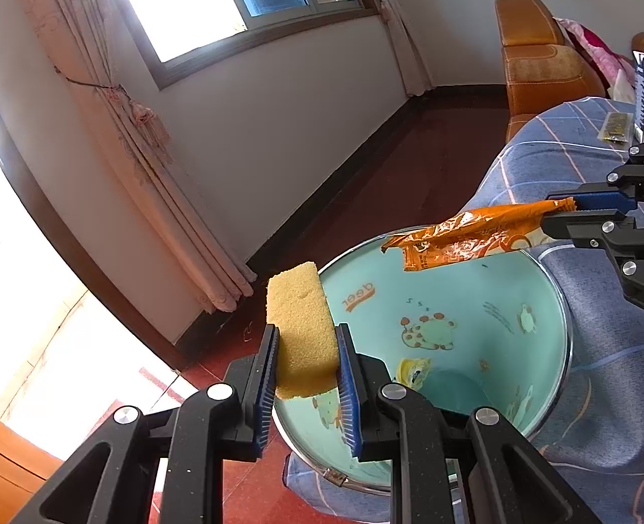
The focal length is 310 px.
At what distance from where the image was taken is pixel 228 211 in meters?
1.15

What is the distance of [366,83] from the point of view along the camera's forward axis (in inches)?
68.94

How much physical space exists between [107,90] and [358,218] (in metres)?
1.15

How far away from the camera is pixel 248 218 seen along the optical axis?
1.23 meters

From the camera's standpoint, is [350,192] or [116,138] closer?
[116,138]

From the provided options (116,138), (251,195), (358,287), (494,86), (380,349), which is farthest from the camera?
(494,86)

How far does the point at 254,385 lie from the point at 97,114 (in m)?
0.90

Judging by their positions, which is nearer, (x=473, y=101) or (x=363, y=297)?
(x=363, y=297)

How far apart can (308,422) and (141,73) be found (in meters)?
1.06

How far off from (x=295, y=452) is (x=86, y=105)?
0.93 metres

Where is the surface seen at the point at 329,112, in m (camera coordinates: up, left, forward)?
(0.794, -0.047, 1.520)

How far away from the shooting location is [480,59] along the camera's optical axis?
72.87 inches

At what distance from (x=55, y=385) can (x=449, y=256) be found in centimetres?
224.9

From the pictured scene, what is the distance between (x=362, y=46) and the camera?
1.66 metres

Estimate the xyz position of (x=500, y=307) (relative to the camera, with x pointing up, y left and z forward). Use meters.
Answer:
(-0.044, -0.172, 0.262)

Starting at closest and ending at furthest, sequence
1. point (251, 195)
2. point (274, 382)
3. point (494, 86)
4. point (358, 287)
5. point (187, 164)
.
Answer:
1. point (274, 382)
2. point (358, 287)
3. point (187, 164)
4. point (251, 195)
5. point (494, 86)

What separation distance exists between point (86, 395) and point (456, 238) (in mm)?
1784

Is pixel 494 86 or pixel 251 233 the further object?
pixel 494 86

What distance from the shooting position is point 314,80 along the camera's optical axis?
139.1 cm

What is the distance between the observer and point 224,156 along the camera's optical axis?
1.08 m

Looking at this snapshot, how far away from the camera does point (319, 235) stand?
143.9 cm

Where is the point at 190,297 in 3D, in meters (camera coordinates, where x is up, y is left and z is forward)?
(-0.129, 0.469, 1.033)

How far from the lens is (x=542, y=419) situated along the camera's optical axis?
12.2 centimetres
